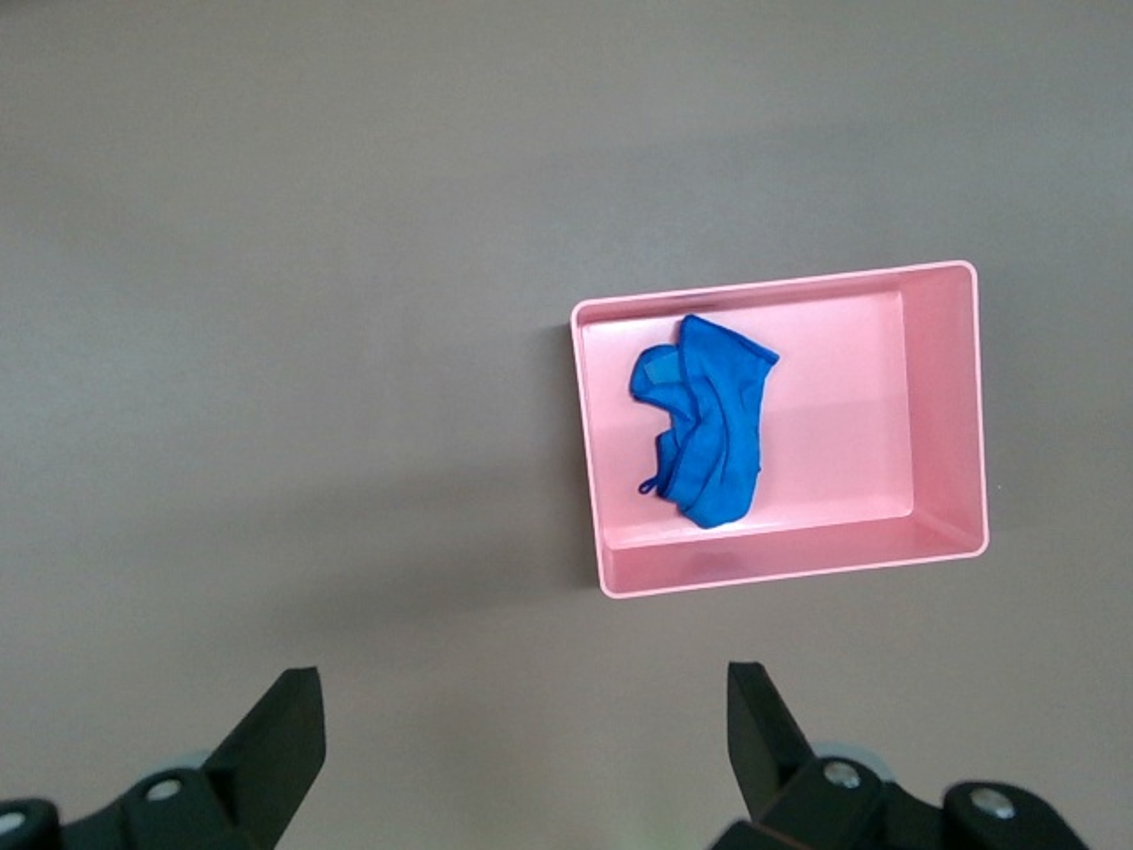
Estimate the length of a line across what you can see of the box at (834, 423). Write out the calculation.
Physical size ~ 33.3 cm
Edges: (586, 450), (981, 408)
Size in pixels = sqrt((981 - 586)**2 + (450 - 408)**2) = 397 px
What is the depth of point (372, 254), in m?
0.625
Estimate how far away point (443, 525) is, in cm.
65.6
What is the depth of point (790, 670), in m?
0.676
